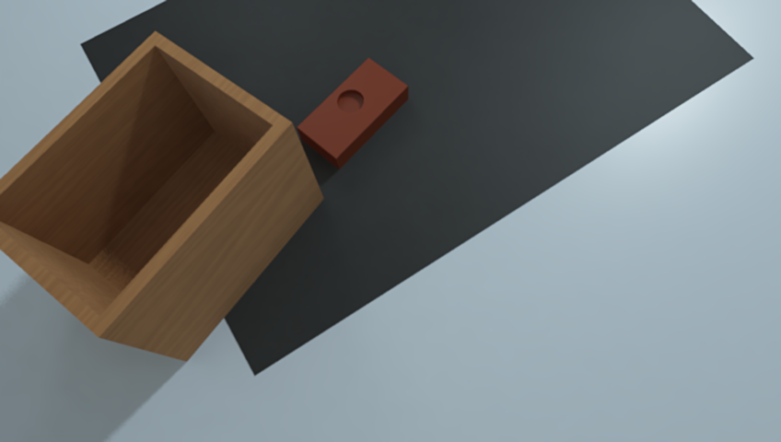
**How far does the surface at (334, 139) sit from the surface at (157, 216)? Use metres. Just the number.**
0.153

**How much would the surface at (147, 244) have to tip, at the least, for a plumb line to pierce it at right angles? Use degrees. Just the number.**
0

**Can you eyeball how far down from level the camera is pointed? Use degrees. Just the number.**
70

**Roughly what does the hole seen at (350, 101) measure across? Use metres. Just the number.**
0.022

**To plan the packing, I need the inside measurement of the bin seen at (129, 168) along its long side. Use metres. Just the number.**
0.143

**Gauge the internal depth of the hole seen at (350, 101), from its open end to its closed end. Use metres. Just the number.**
0.005

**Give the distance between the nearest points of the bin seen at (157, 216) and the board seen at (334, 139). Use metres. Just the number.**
0.027

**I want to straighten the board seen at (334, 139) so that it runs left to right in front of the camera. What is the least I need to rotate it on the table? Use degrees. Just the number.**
49

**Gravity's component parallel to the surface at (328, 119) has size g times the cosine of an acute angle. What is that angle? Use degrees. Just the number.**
90

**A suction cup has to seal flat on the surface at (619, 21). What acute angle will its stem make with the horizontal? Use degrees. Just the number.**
90

